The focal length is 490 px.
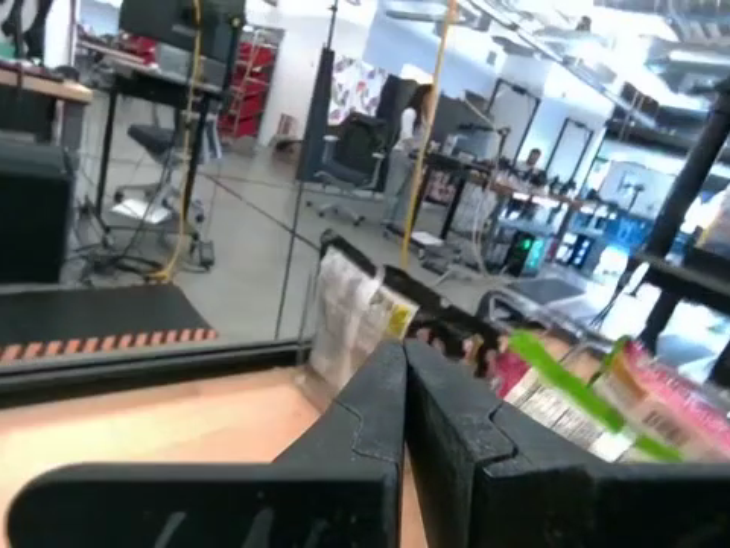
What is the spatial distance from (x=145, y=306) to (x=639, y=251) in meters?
2.043

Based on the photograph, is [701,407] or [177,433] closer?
[177,433]

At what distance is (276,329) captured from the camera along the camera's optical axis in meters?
2.547

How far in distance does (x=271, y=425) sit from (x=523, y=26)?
6140mm

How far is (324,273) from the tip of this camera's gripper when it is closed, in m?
0.291

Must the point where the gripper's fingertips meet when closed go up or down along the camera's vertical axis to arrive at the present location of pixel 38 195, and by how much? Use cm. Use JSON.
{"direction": "up", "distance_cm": 35.7}

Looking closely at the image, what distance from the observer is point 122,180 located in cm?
358.6

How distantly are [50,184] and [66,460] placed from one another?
7.246ft

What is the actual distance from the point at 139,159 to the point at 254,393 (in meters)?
4.035

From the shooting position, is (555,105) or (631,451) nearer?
(631,451)

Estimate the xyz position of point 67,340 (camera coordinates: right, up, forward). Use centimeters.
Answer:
(-115.5, -25.6, 186.8)

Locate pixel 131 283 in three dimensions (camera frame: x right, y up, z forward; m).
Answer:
(-1.208, -0.051, 2.507)

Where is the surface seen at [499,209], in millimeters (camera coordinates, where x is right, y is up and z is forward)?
(1393, 671, 5161)

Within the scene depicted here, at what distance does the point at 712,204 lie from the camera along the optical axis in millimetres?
1206

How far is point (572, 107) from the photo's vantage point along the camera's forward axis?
549.8cm

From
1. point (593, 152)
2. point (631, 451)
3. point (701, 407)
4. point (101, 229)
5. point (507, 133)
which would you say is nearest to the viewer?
point (631, 451)

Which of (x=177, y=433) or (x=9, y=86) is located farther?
(x=9, y=86)

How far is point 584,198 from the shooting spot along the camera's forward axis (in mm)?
5446

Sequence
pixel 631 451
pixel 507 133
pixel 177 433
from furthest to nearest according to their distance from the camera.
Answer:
pixel 507 133 → pixel 177 433 → pixel 631 451

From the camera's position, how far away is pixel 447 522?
2.72 inches

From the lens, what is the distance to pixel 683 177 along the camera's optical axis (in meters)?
1.118

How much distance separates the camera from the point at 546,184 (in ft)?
18.059

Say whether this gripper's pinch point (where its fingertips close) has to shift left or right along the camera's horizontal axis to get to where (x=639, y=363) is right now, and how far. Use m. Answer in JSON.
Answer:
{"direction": "right", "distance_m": 0.209}

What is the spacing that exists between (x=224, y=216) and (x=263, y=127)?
9.097ft

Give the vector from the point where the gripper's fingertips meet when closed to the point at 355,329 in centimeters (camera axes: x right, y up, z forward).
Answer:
(-1.6, -2.2, 26.6)

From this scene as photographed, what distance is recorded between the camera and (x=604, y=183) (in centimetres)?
535.7
